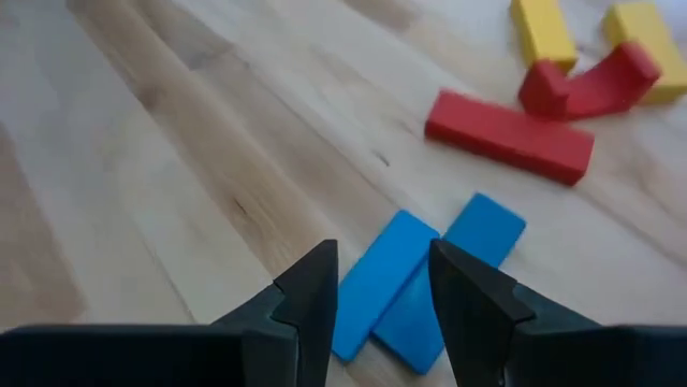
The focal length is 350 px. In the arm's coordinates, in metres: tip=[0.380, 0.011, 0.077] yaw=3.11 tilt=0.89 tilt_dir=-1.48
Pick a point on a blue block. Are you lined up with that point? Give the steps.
Blue block: pixel (376, 280)
Where the gripper would land if lowered vertically: (390, 300)
Offset right in the image ≈ -0.006 m
Offset up in the image ≈ 0.010 m
Image right, in the arm's axes = (cos(yaw), sin(yaw)) = (cos(3.11), sin(3.11)) = (-1.000, 0.032)
Image up, in the arm's axes = (-sin(yaw), cos(yaw)) = (-0.032, -1.000)
Move = offset right * image right + offset up * image up = -0.006 * (-1.000, 0.032) + 0.010 * (-0.032, -1.000) = (0.006, -0.010) m
New position = tip + move = (0.380, 0.011) + (0.006, -0.010) = (0.386, 0.001) m
Length of the move = sqrt(0.006^2 + (-0.010)^2) = 0.012 m
Lined up (within 0.02 m)? 0.012 < 0.02, so yes
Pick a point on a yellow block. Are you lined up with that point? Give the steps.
Yellow block: pixel (547, 43)
Where the gripper would land if lowered vertically: (390, 300)
Offset right in the image ≈ 0.110 m
Offset up in the image ≈ 0.161 m
Image right, in the arm's axes = (cos(yaw), sin(yaw)) = (cos(3.11), sin(3.11)) = (-1.000, 0.032)
Image up, in the arm's axes = (-sin(yaw), cos(yaw)) = (-0.032, -1.000)
Move = offset right * image right + offset up * image up = 0.110 * (-1.000, 0.032) + 0.161 * (-0.032, -1.000) = (-0.115, -0.157) m
New position = tip + move = (0.380, 0.011) + (-0.115, -0.157) = (0.265, -0.146) m
Length of the move = sqrt((-0.115)^2 + (-0.157)^2) = 0.195 m
Lined up (within 0.02 m)? 0.195 >= 0.02, so no
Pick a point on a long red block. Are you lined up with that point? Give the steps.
Long red block: pixel (542, 146)
Where the gripper would land if lowered vertically: (390, 300)
Offset right in the image ≈ 0.087 m
Offset up in the image ≈ 0.082 m
Image right, in the arm's axes = (cos(yaw), sin(yaw)) = (cos(3.11), sin(3.11)) = (-1.000, 0.032)
Image up, in the arm's axes = (-sin(yaw), cos(yaw)) = (-0.032, -1.000)
Move = offset right * image right + offset up * image up = 0.087 * (-1.000, 0.032) + 0.082 * (-0.032, -1.000) = (-0.090, -0.079) m
New position = tip + move = (0.380, 0.011) + (-0.090, -0.079) = (0.290, -0.068) m
Length of the move = sqrt((-0.090)^2 + (-0.079)^2) = 0.120 m
Lined up (within 0.02 m)? 0.120 >= 0.02, so no
